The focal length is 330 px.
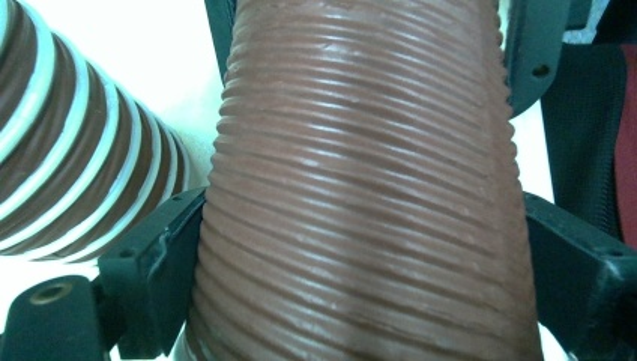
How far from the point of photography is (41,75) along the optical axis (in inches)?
3.79

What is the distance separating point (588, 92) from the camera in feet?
0.720

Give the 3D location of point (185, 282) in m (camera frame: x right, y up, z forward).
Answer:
(-0.030, -0.023, 0.073)

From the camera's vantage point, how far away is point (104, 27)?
0.746ft

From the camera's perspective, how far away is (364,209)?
50 mm

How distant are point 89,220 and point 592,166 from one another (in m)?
0.274

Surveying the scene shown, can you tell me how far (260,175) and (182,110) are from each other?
0.523ft

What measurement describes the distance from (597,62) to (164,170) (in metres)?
0.289

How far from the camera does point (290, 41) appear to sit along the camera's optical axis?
58 mm

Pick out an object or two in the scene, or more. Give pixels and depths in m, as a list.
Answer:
- held cup [66, 151]: 0.106 m

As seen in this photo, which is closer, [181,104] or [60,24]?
[181,104]

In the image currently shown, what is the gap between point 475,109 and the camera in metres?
0.056

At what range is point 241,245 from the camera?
2.21 inches

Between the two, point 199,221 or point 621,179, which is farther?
point 621,179

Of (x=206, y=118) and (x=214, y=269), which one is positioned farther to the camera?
(x=206, y=118)

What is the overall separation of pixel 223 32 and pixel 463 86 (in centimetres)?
6.3

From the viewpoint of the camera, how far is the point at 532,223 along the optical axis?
2.68 inches

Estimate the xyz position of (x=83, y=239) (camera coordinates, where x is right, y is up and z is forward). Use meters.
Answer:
(-0.094, -0.024, 0.130)
